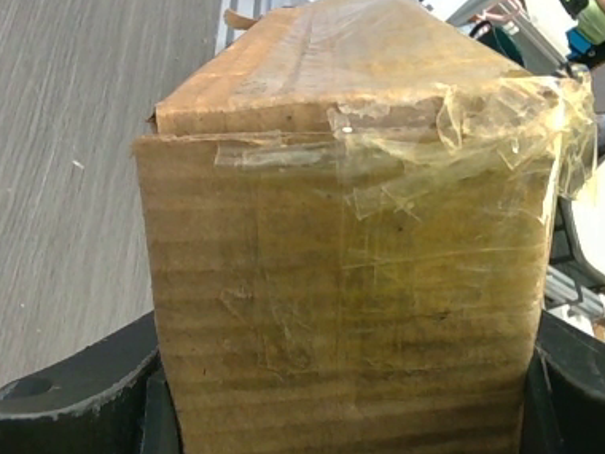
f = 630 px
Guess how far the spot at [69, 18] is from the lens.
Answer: 50.6 centimetres
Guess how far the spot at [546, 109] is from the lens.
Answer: 7.2 centimetres
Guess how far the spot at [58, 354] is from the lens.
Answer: 40.6 centimetres
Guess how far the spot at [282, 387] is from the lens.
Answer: 8.8 centimetres
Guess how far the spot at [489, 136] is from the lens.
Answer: 7.3 centimetres
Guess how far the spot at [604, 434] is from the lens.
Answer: 5.9 centimetres
